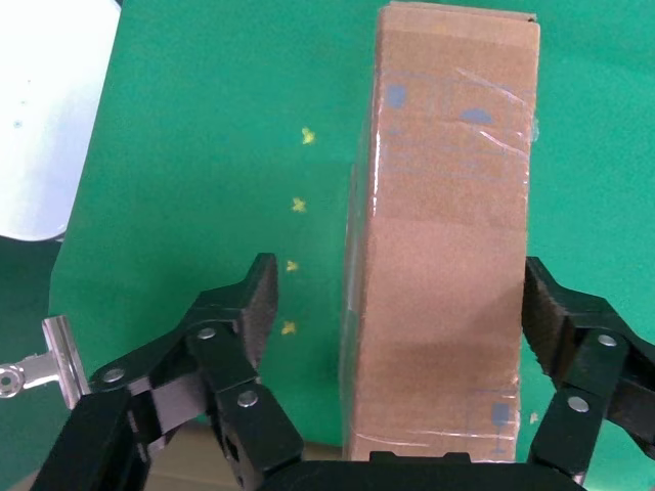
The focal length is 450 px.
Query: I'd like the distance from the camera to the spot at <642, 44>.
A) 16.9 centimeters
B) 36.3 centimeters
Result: B
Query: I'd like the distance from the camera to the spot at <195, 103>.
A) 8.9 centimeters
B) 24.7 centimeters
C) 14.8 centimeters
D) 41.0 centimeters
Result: D
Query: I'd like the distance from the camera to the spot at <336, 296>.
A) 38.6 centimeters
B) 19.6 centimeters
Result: A
